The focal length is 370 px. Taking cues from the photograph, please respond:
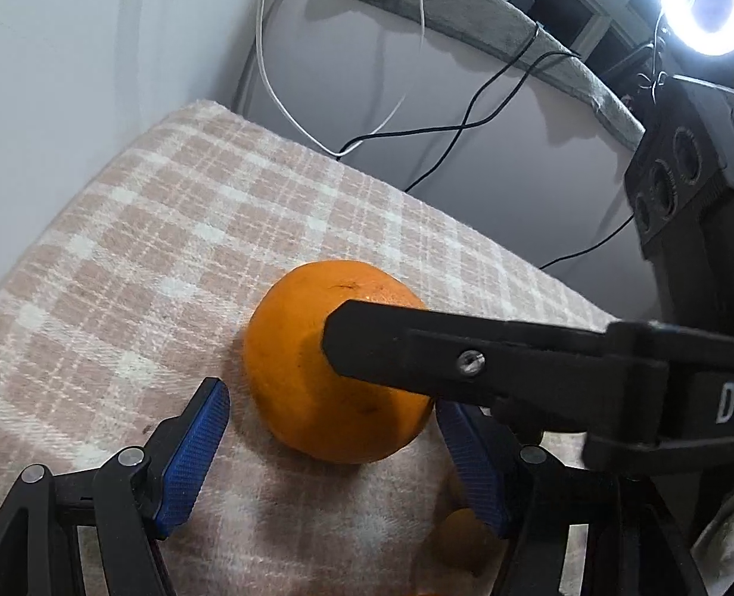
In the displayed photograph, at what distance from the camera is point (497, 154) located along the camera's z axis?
15.87 inches

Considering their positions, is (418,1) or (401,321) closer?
(401,321)

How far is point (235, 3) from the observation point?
20.3 cm

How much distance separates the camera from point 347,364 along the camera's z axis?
8.3 centimetres

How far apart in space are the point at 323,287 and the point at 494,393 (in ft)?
0.205

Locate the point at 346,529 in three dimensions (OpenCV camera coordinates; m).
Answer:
(-0.006, 0.083, 0.112)

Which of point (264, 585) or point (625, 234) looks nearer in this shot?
point (264, 585)

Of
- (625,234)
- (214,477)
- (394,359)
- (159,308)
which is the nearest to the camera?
(394,359)

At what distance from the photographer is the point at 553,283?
327 mm

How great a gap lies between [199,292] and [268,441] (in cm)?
6.8

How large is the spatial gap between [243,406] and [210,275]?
2.38 inches

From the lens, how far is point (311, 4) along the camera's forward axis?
0.928 feet

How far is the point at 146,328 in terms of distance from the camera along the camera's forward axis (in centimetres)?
12.0

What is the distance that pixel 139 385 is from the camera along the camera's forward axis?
4.21 inches

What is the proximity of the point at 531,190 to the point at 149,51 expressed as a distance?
0.445 m

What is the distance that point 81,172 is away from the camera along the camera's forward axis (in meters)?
0.132

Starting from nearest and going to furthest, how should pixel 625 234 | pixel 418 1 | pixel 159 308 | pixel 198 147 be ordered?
1. pixel 159 308
2. pixel 198 147
3. pixel 418 1
4. pixel 625 234

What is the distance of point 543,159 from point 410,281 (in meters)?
0.318

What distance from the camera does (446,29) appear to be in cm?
29.3

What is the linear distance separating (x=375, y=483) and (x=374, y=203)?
0.585 feet

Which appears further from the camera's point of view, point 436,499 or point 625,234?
point 625,234

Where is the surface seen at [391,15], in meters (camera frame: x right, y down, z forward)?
(0.033, -0.286, 0.291)

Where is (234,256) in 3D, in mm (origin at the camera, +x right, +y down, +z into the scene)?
(-61, -19, 162)
